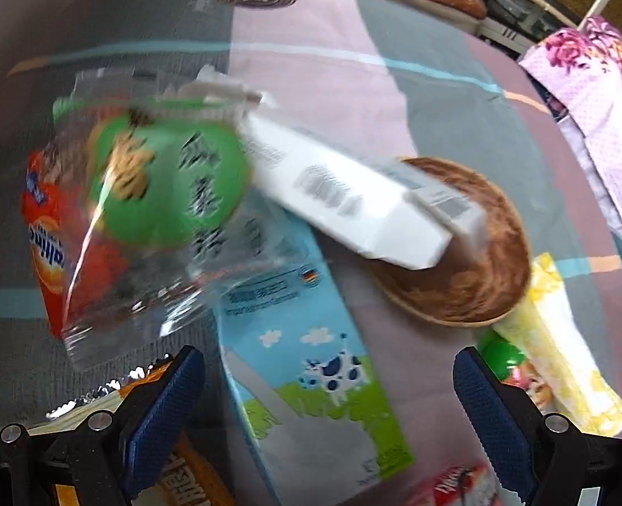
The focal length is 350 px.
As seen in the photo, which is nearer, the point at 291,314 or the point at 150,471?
the point at 150,471

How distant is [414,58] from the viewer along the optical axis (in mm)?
290

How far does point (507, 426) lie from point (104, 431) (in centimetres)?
9.7

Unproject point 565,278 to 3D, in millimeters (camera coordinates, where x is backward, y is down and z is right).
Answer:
(-214, 19, 195)

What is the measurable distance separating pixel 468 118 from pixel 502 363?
0.698ft

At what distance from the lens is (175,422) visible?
3.29 inches

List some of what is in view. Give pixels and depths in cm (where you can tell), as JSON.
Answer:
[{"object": "milk carton", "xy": [314, 373], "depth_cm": 11.0}, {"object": "clear bag", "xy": [150, 209]}]

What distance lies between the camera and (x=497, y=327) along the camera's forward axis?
0.538 ft

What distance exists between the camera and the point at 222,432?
0.413 ft

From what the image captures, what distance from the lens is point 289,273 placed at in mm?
123

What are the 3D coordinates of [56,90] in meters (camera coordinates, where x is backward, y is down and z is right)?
(-0.179, -0.117, -0.185)

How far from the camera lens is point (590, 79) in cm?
49.5

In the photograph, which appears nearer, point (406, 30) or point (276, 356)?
point (276, 356)

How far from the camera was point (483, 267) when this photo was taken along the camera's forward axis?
16.8cm

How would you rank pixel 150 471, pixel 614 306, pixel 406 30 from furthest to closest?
pixel 406 30 → pixel 614 306 → pixel 150 471

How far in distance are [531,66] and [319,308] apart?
0.90 meters

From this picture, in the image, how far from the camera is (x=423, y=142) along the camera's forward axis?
0.765 feet

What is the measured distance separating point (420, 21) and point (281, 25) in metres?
0.19
